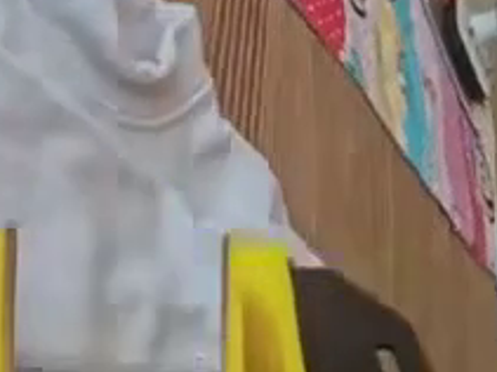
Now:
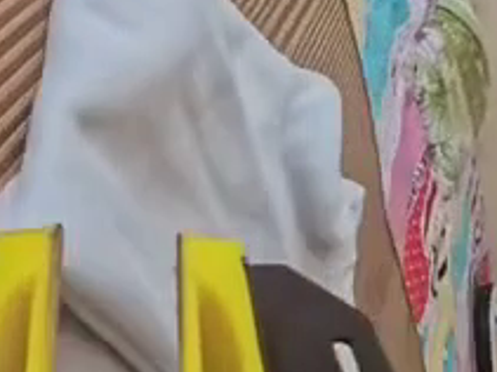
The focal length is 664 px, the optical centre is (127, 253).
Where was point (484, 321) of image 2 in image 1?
[456, 37]
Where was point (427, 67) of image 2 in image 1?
out of view
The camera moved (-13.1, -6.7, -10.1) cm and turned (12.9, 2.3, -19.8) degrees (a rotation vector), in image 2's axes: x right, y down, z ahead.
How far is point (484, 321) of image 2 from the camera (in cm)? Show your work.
Match in image 1: (456, 37)
Lens distortion: too large to triangulate
Estimated depth ~ 126.8 cm
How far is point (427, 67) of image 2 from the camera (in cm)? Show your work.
Match in image 1: out of view, so can't triangulate
Estimated depth ~ 85.4 cm
